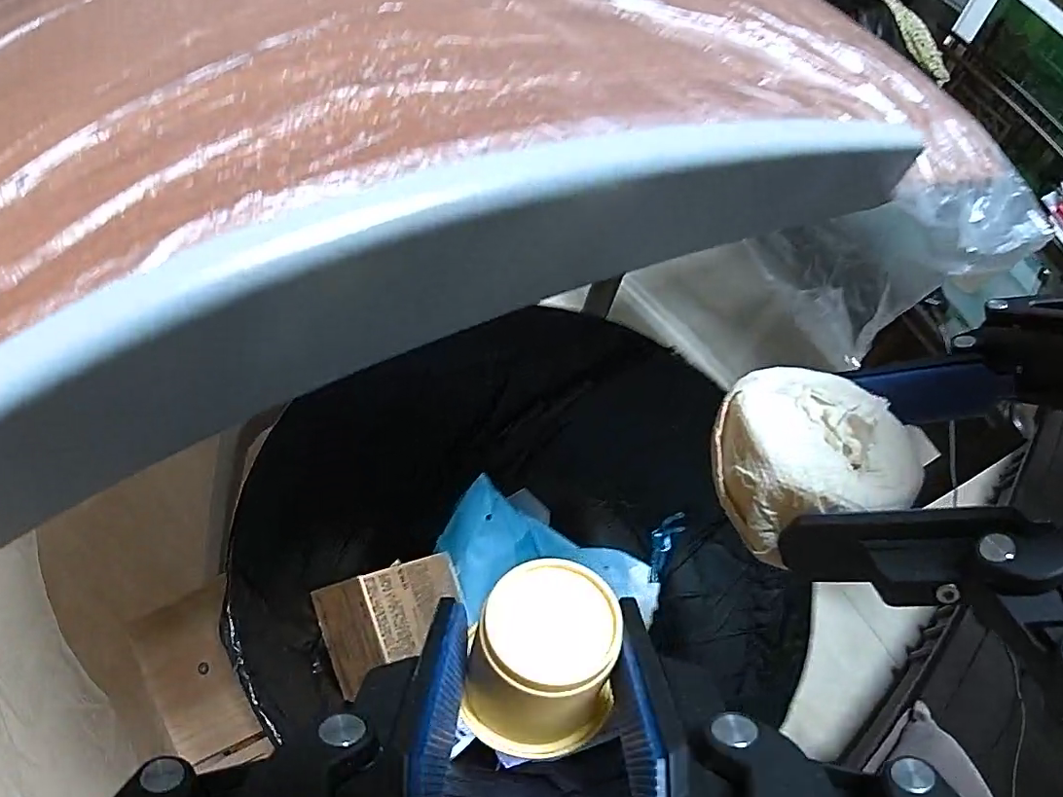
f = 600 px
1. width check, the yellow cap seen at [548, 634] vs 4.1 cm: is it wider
No
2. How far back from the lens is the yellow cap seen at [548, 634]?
Approx. 10 cm
